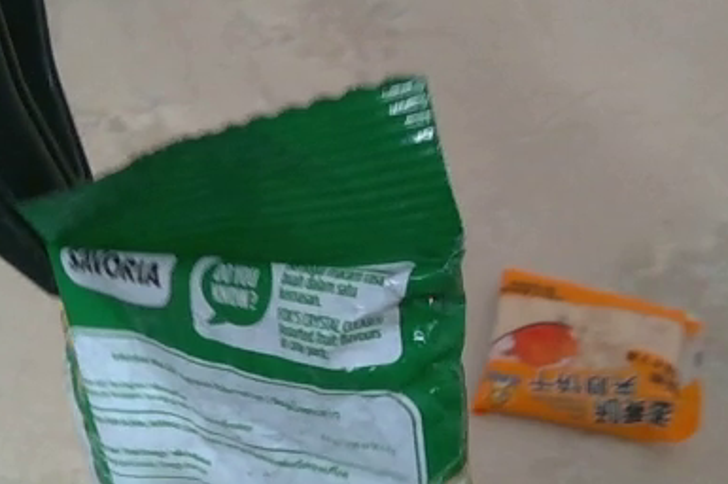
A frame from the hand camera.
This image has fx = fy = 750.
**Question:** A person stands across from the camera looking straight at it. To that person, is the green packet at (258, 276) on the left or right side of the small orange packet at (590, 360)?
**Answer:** Right.

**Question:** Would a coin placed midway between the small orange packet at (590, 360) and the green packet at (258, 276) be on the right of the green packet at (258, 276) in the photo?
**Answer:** Yes.

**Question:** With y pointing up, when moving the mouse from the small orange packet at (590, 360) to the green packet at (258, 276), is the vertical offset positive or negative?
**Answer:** Positive.

